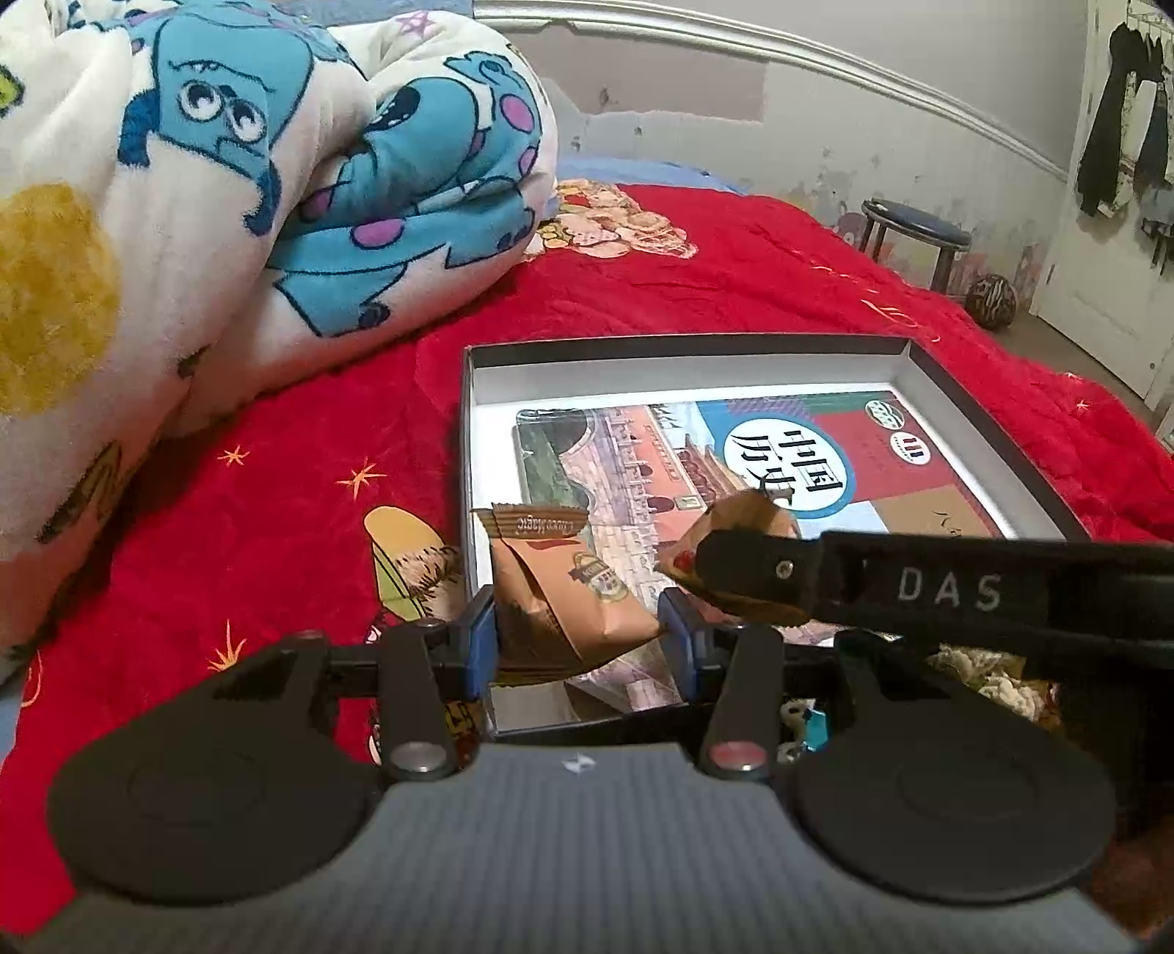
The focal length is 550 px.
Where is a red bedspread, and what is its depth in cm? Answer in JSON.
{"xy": [238, 541], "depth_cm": 22.1}
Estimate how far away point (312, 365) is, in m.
0.323
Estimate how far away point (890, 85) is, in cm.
111.9
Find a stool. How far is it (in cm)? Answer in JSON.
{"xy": [907, 220], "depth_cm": 102.9}
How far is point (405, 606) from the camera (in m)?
0.214
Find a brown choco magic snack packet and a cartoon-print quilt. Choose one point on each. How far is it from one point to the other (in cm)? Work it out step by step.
Brown choco magic snack packet: at (569, 614), depth ≈ 12.9 cm
Cartoon-print quilt: at (238, 194), depth ≈ 20.3 cm
Difference across the image ≈ 23.4 cm
Depth difference = 20.3 - 12.9 = 7.4 cm
Straight-line distance = √(difference across the image² + depth difference²) = √(23.4² + 7.4²) = 24.5 cm
